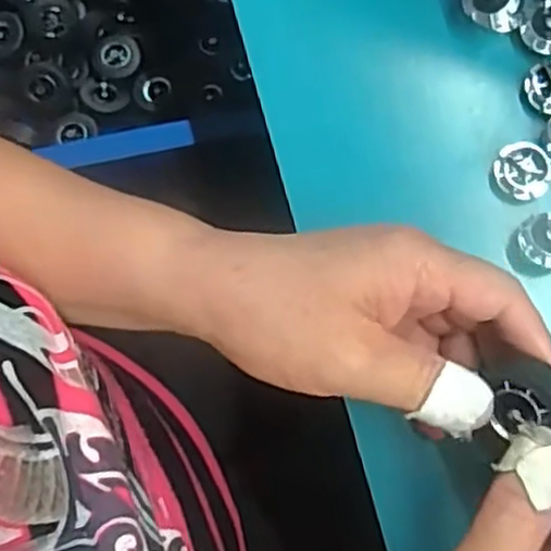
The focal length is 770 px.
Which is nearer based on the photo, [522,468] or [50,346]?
[522,468]

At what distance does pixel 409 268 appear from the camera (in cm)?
26.1

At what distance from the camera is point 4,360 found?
0.254m

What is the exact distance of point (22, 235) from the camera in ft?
0.984

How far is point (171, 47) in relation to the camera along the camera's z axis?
0.594 m

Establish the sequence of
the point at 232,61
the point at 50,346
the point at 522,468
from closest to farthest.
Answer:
the point at 522,468 < the point at 50,346 < the point at 232,61

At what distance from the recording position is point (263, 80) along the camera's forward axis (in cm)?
40.5

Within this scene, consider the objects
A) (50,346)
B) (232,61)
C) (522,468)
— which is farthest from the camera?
(232,61)

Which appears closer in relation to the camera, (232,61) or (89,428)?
(89,428)

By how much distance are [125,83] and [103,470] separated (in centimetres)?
38.5

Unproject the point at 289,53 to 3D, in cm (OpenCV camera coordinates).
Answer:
(0.8, -11.6, 39.9)

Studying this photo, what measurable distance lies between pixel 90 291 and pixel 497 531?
16.8 centimetres

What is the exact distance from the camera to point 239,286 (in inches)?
10.39

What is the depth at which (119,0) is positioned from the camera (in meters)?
0.610

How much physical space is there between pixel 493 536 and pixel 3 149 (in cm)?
23.8

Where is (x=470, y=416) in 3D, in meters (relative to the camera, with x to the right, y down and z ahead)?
(0.069, 0.049, 0.265)

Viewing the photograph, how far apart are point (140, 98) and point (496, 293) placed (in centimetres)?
39.5

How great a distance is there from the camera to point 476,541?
0.244 meters

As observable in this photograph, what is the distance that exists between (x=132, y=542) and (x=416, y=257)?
13.7 centimetres

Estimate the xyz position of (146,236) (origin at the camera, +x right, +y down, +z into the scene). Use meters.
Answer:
(-0.045, -0.015, 0.284)

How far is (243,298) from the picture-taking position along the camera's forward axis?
0.864 ft

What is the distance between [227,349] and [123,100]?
377mm
